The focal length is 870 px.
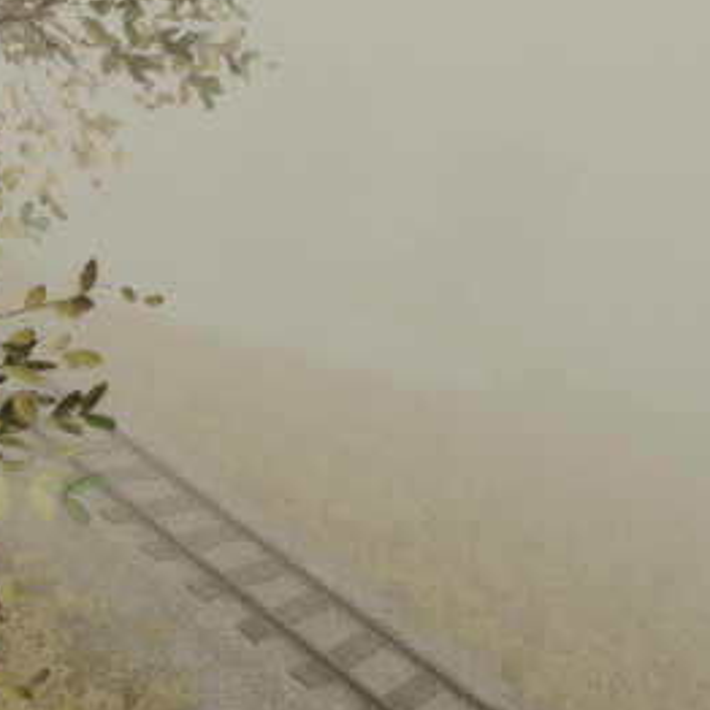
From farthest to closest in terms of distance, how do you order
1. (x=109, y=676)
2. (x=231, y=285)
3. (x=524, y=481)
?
(x=231, y=285), (x=524, y=481), (x=109, y=676)

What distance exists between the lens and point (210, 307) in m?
32.6

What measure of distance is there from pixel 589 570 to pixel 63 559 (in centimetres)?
1280

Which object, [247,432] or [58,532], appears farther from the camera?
[247,432]

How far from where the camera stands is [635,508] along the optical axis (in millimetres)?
27190

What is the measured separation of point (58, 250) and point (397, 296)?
77.6ft

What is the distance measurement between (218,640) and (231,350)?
50.0ft

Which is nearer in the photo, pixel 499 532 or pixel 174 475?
pixel 174 475

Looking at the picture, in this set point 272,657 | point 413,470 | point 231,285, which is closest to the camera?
point 272,657

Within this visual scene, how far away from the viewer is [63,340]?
91.1 inches

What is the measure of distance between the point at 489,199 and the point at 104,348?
99.3 ft

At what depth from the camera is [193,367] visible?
23237 millimetres

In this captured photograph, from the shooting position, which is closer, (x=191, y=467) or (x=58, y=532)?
(x=58, y=532)

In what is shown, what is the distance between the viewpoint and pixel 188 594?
12.4 meters

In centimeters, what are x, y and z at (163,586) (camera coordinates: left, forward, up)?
(267, 1238, -318)

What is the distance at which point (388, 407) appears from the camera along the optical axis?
2767cm

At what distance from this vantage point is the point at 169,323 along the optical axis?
26.4 m
